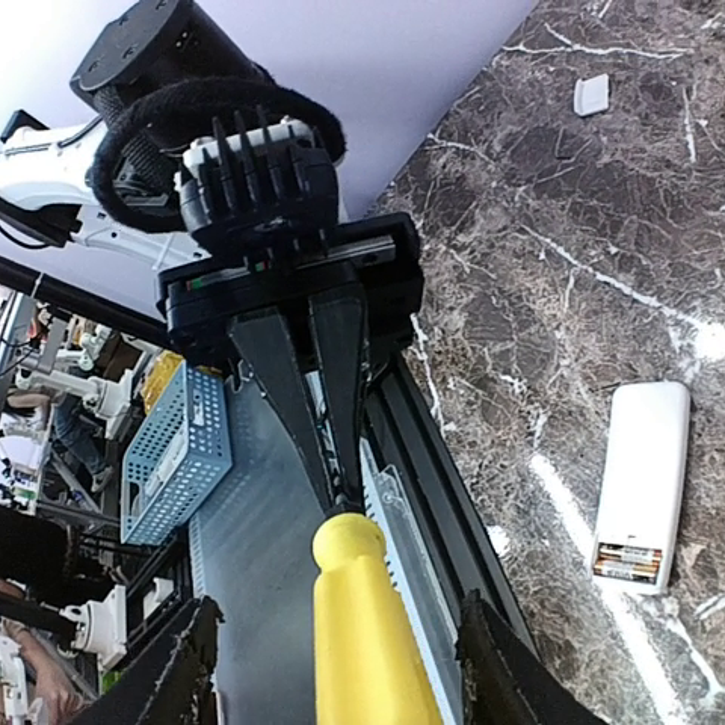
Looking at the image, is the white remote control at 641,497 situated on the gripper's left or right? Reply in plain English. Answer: Confirmed: right.
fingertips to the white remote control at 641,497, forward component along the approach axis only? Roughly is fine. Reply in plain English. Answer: Approx. 150 millimetres.
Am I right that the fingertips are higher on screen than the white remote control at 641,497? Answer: No.
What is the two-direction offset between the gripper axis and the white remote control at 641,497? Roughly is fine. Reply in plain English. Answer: You'd move 186 millimetres right and 105 millimetres down.
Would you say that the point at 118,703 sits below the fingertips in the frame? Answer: Yes.
